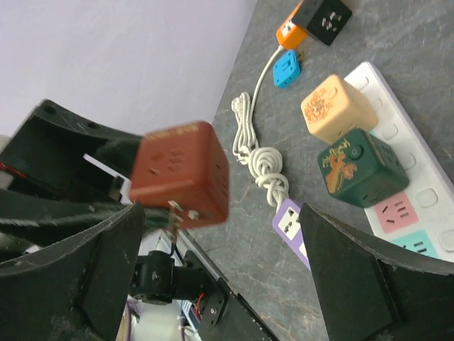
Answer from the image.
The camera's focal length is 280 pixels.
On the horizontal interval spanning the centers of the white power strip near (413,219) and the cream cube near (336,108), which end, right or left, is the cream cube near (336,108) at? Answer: left
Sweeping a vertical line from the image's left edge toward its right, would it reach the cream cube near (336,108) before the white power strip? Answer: yes
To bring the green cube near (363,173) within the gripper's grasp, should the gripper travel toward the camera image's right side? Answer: yes
